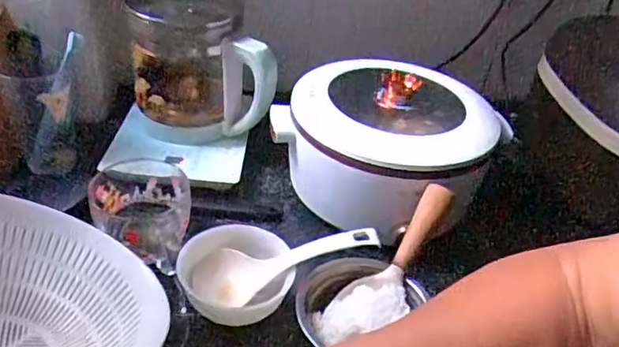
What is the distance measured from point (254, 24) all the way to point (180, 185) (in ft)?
0.968

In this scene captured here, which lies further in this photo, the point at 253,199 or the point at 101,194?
the point at 253,199

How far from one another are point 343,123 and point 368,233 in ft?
0.647

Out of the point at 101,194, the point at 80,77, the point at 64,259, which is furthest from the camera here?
the point at 80,77

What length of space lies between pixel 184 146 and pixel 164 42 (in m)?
0.147

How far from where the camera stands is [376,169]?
1.960 ft

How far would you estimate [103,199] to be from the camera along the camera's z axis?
0.634m

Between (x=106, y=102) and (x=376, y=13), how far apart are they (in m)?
0.381

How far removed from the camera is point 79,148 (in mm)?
723

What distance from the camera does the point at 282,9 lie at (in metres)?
0.767

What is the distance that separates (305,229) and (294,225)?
15mm

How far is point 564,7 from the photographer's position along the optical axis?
763 mm

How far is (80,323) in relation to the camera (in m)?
0.528

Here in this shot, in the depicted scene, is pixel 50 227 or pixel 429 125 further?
pixel 429 125

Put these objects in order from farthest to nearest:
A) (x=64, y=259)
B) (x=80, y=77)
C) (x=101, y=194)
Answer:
(x=80, y=77)
(x=101, y=194)
(x=64, y=259)

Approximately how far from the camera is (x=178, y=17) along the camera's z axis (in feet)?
2.276

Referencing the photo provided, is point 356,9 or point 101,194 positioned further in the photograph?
point 356,9

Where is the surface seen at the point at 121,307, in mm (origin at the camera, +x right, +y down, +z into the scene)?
(-177, 127, 518)

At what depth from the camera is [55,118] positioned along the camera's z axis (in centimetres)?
69.9

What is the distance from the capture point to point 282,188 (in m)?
0.732

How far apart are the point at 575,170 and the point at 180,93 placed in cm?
50.2

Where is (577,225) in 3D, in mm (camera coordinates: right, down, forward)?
(320, 62, 655)

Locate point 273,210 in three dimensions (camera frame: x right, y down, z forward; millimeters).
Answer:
(-47, 48, 725)
